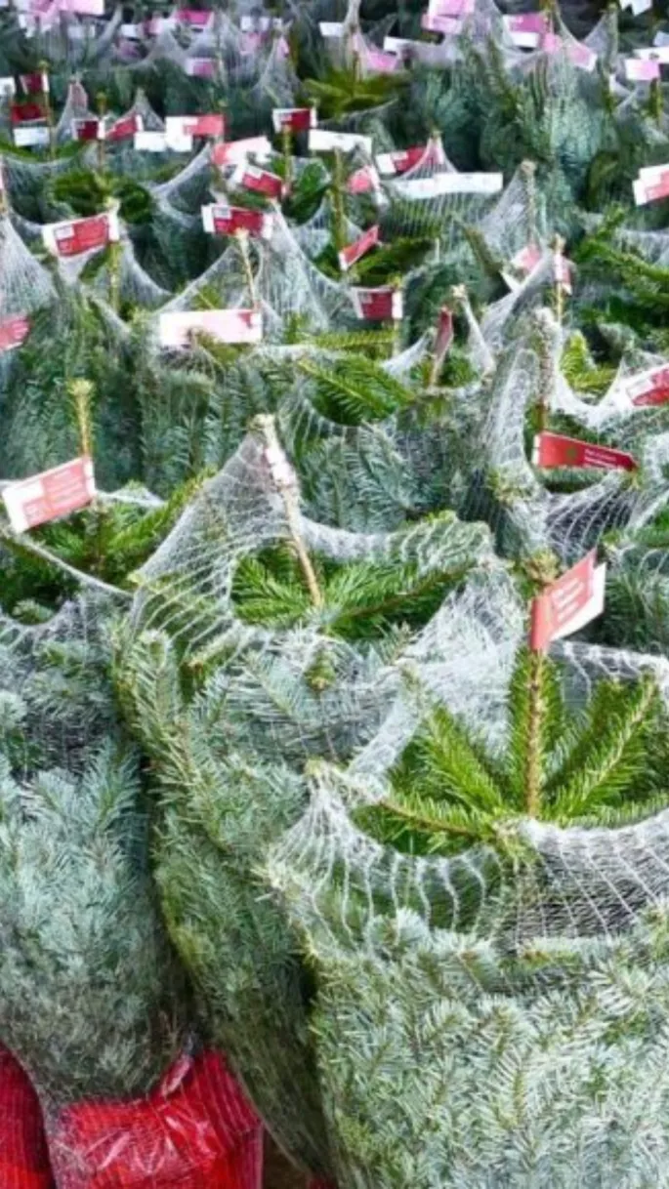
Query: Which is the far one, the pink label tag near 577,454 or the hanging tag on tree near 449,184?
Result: Looks like the hanging tag on tree.
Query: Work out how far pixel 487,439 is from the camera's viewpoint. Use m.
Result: Somewhere near 3.013 m.
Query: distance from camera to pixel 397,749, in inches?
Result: Around 95.0 in.
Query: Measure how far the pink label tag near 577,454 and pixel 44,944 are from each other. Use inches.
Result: Best guess: 35.4 in.
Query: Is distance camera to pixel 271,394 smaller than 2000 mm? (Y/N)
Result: N
